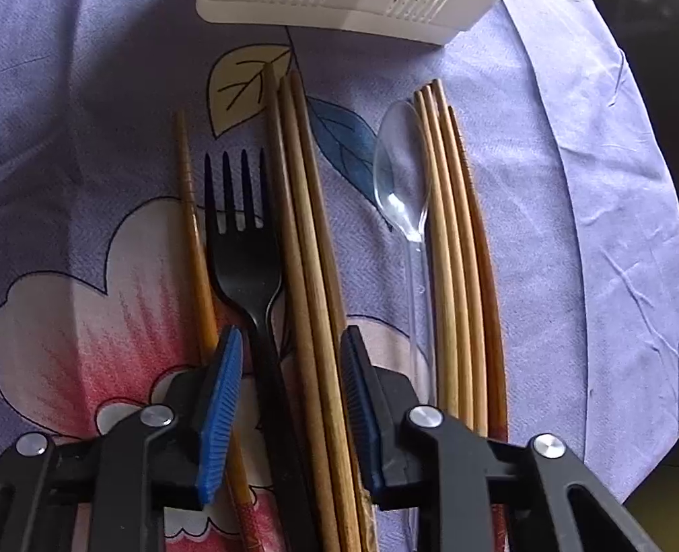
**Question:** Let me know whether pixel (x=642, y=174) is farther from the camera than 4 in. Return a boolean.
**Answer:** True

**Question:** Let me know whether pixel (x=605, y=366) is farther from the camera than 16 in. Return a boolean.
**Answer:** False

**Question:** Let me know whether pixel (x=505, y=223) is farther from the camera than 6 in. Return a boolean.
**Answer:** True

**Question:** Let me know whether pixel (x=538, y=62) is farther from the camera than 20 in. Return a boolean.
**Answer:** False

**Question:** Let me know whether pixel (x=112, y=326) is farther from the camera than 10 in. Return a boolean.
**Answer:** False

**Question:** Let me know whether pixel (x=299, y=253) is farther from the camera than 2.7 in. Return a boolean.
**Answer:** True

